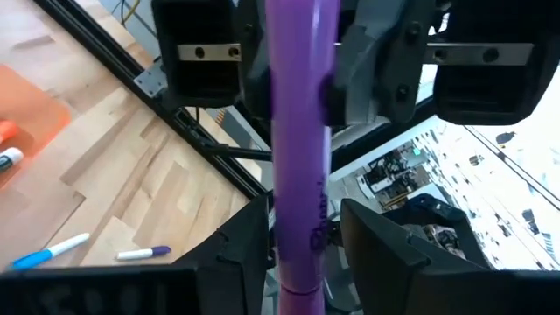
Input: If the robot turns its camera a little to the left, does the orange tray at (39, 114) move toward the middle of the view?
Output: yes
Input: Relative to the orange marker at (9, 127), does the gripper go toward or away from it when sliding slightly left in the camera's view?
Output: toward
